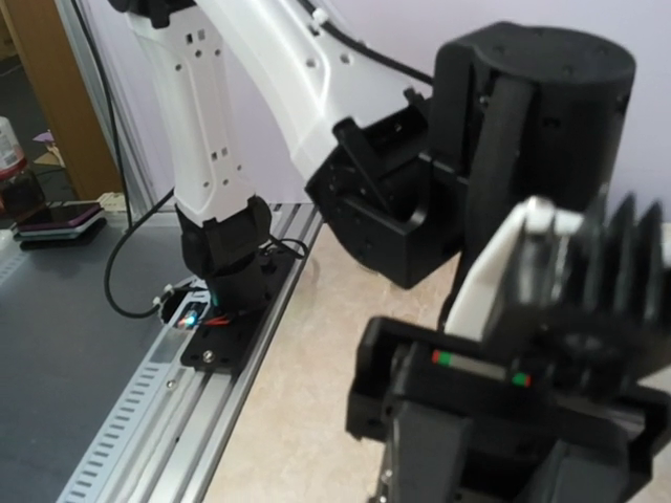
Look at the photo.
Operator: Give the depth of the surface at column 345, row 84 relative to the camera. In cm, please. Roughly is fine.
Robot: Estimated at 25 centimetres.
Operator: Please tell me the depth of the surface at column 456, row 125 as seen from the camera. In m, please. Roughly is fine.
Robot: Somewhere near 0.20 metres.
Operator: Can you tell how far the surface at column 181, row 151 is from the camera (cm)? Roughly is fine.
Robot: Approximately 43 centimetres.
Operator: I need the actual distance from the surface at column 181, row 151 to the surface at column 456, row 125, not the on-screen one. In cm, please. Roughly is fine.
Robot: Around 29 centimetres, point to point.
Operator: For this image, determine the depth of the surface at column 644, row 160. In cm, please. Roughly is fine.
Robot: Roughly 60 centimetres from the viewpoint.
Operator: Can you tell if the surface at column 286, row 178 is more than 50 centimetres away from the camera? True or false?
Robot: True.
